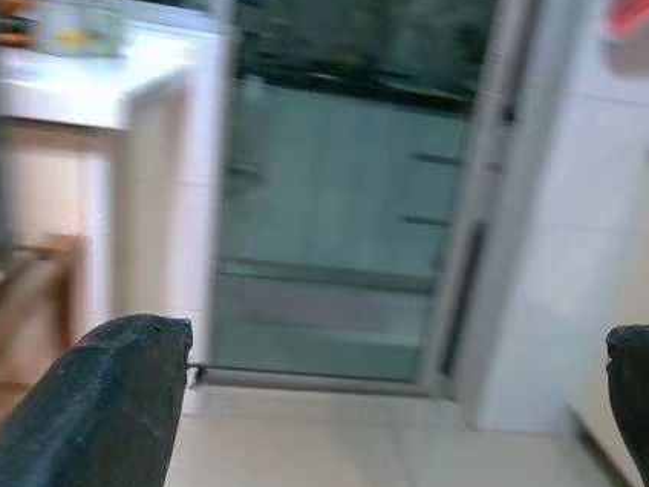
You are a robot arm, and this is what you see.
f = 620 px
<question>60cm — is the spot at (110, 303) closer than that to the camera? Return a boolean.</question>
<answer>False</answer>
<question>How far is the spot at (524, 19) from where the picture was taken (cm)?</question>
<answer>125.4cm</answer>
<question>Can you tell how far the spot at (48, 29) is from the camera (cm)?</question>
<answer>92.5cm</answer>
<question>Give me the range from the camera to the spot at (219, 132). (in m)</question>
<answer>1.144m</answer>
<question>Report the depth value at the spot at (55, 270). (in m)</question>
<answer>0.628m</answer>
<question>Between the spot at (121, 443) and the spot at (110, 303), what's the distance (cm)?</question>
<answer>73.0cm</answer>
